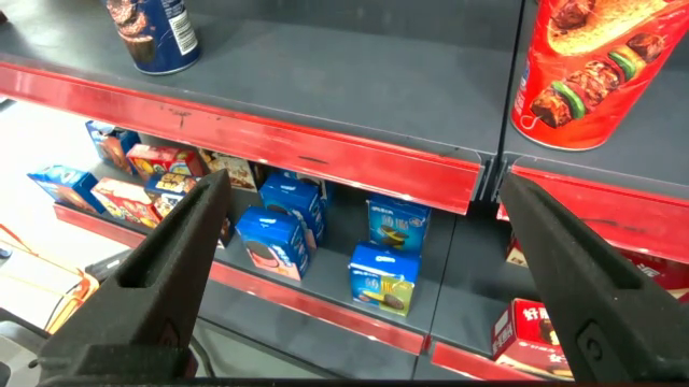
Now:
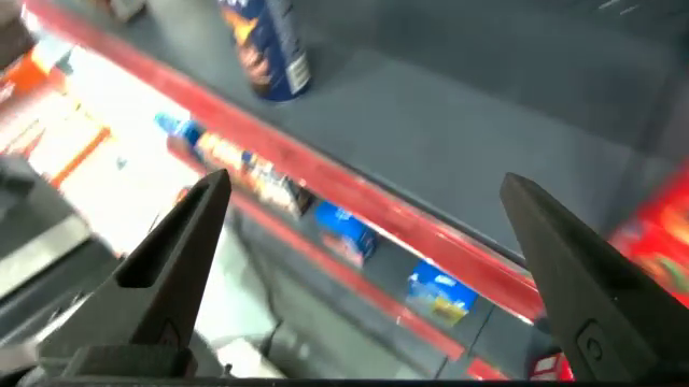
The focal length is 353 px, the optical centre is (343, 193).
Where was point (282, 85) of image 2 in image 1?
[168, 42]
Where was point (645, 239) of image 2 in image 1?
[538, 74]
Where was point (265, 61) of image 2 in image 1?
[141, 16]
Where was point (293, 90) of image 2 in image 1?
[181, 50]
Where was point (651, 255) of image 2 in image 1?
[548, 87]
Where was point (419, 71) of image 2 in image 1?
[310, 29]
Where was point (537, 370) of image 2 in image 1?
[496, 331]
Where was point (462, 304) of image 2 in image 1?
[407, 278]
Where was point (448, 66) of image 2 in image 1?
[336, 22]
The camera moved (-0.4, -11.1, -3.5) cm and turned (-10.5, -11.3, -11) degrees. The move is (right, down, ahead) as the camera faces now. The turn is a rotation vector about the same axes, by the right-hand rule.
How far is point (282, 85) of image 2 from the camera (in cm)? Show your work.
Match in image 1: (168, 42)
Lens distortion: small
Corrected for the turn = (168, 42) rotated by (10.5, 11.3, 11) degrees = (272, -54)
Disparity in y = -54 - 85 = -139 px
Pixels from centre = -54 - 193 = -247 px
Depth = (focal length × move down - pixels from centre × move ahead) / disparity = (353 × (-11.1) - (-247) × (-3.5)) / (-139) = (-3918.3 - 864.5) / (-139) = -4782.8 / (-139) = 34.4 cm
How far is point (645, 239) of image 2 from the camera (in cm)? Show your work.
Match in image 1: (538, 74)
Lens distortion: small
Corrected for the turn = (538, 74) rotated by (10.5, 11.3, 11) degrees = (696, 29)
Disparity in y = 29 - 239 = -210 px
Pixels from centre = 29 - 193 = -164 px
Depth = (focal length × move down - pixels from centre × move ahead) / disparity = (353 × (-11.1) - (-164) × (-3.5)) / (-210) = (-3918.3 - 574) / (-210) = -4492.3 / (-210) = 21.4 cm
